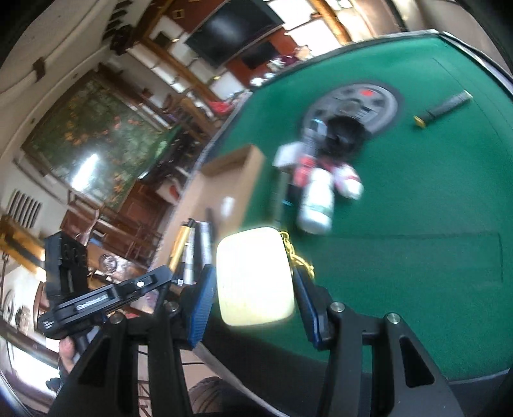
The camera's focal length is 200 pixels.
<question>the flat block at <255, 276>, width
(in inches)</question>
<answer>1.6</answer>
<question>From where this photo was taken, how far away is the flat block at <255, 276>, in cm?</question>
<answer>10.3</answer>
